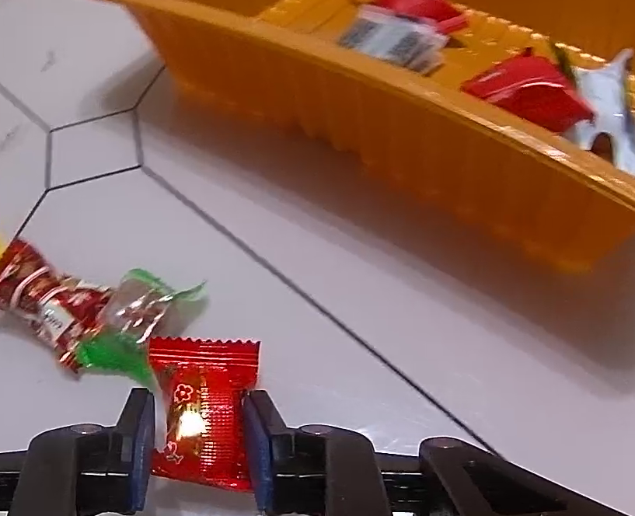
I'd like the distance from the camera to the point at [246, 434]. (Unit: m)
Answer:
About 0.117m.
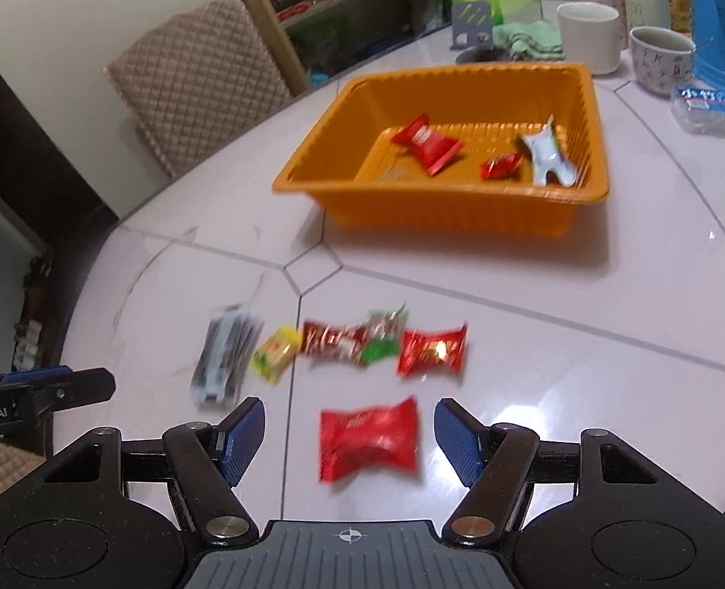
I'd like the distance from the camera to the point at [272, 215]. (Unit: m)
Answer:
About 0.449m.
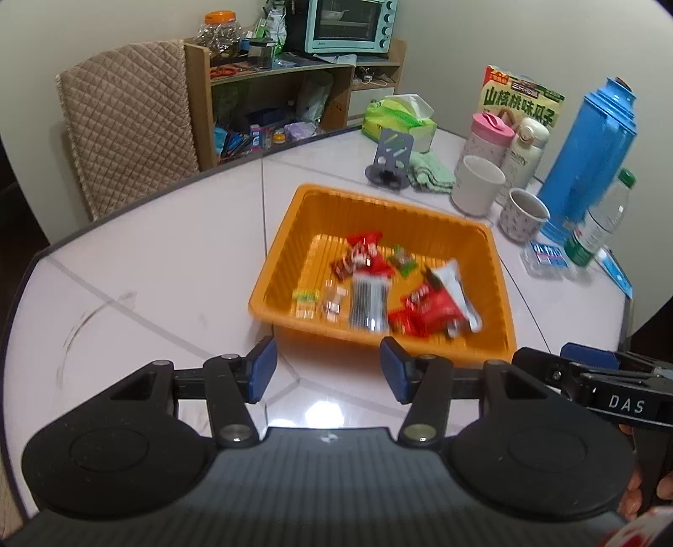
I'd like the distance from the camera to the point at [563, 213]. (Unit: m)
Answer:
About 0.474m.
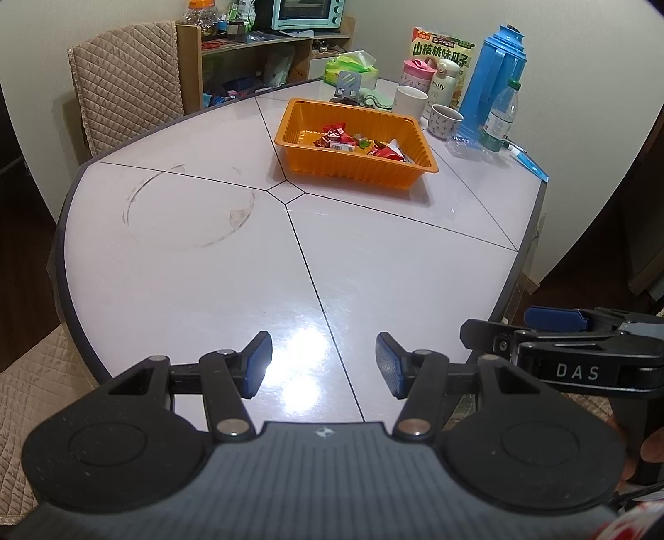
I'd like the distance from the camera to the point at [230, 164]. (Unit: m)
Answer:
About 0.518m.
